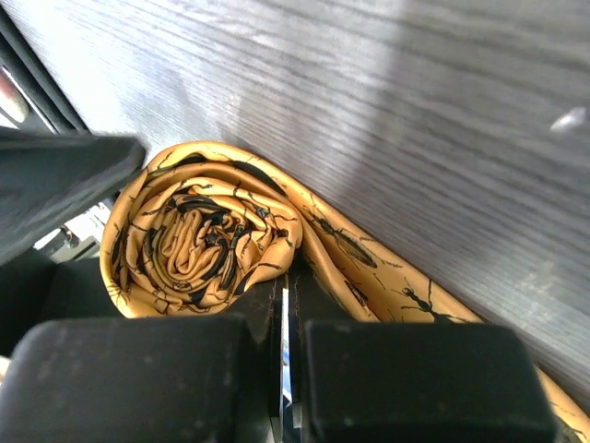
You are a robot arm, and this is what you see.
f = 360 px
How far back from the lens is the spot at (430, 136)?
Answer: 6.6 cm.
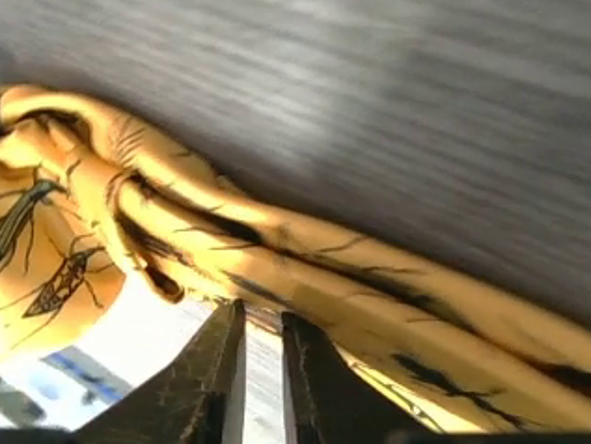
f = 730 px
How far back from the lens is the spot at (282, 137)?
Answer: 10.4 cm.
